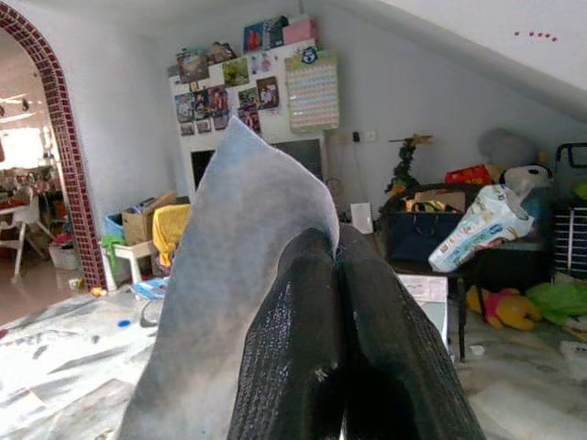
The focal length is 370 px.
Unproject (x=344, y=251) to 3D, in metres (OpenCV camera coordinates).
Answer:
(0.011, 0.008, 0.081)

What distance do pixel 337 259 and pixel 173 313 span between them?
6.2 cm

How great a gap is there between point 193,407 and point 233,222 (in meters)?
0.057

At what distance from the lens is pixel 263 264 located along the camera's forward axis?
11.0 cm

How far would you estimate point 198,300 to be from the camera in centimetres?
11.4

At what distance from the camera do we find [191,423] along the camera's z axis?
0.112 m

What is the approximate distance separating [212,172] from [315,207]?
0.035m

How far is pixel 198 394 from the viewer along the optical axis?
4.44 inches

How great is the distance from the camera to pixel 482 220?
54.88 inches

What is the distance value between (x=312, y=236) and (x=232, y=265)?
0.033 metres

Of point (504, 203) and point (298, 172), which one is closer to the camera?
point (298, 172)

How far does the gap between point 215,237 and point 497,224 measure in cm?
146.8

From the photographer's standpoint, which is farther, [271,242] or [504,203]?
[504,203]

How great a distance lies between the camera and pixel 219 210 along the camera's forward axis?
0.113 metres

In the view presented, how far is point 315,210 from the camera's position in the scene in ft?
0.333

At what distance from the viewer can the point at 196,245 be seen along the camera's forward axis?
11.5 centimetres

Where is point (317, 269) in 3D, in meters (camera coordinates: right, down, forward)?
(0.005, 0.010, 0.070)

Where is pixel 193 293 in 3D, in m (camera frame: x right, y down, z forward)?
(-0.031, 0.024, 0.114)

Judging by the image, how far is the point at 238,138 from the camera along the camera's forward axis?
0.111m

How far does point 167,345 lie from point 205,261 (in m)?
0.028

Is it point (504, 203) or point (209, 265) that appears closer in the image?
point (209, 265)
